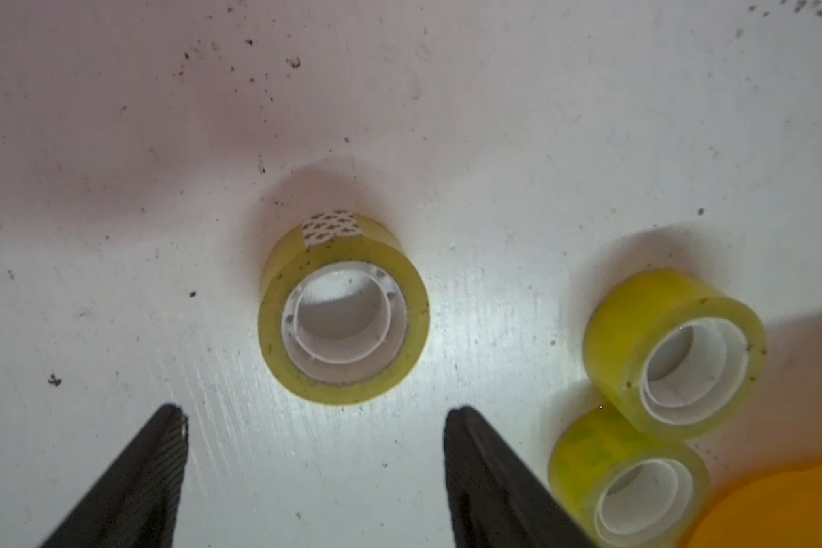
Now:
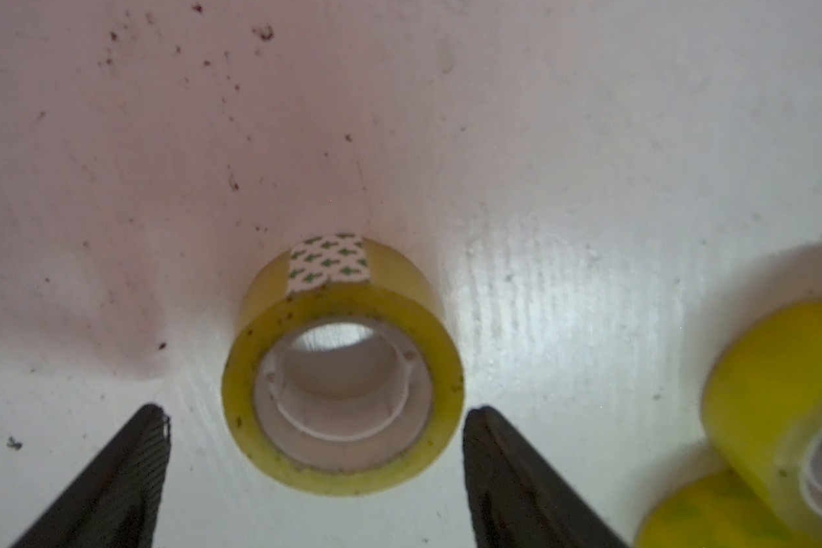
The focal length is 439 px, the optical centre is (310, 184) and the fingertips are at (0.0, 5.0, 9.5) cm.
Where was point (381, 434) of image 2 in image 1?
[371, 355]
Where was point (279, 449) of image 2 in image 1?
[299, 369]
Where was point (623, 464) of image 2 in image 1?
[533, 398]
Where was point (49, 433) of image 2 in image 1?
[86, 370]
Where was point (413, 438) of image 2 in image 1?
[395, 354]
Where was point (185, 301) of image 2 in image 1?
[215, 258]
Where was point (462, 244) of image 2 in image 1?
[422, 221]
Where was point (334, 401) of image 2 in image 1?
[334, 340]
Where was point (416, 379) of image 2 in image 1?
[396, 312]
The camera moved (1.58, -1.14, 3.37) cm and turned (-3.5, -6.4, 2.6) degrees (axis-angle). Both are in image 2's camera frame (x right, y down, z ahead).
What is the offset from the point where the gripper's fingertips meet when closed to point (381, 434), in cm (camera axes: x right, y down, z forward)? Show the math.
Same point in image 1: (371, 355)
Lens distortion: small
With the camera's turn undone = (371, 355) rotated by (3.5, 6.4, -2.6) degrees = (427, 324)
Parallax in y = 324 − 434 = -110 px
Pixels from centre = 324 − 184 = 140 px
Depth = (focal length × move down − pixels from centre × move ahead) / parallax = (439 × (-1.14) − 140 × 3.37) / (-110) = (-500.46 − 471.8) / (-110) = -972.26 / (-110) = 8.8 cm
Right of the camera ≈ 1.4 cm
Down from the camera ≈ 4.7 cm
Offset = (right, down, depth) − fingertips = (1.4, 4.7, 8.8) − (0.0, 5.0, 9.5) = (1.4, -0.3, -0.7) cm
If I closed now, would that point be between the fingertips? yes
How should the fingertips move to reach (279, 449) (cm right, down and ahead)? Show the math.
Same point in image 1: (299, 369)
Lens distortion: small
With the camera's turn undone = (299, 369) rotated by (3.5, 6.4, -2.6) degrees = (355, 338)
Parallax in y = 338 − 449 = -111 px
Pixels from centre = 338 − 184 = 154 px
Depth = (focal length × move down − pixels from centre × move ahead) / parallax = (439 × (-1.14) − 154 × 3.37) / (-111) = (-500.46 − 518.98) / (-111) = -1019.44 / (-111) = 9.2 cm
Right of the camera ≈ -0.6 cm
Down from the camera ≈ 5.2 cm
Offset = (right, down, depth) − fingertips = (-0.6, 5.2, 9.2) − (0.0, 5.0, 9.5) = (-0.6, 0.2, -0.3) cm
If I closed now, would that point be between the fingertips? yes
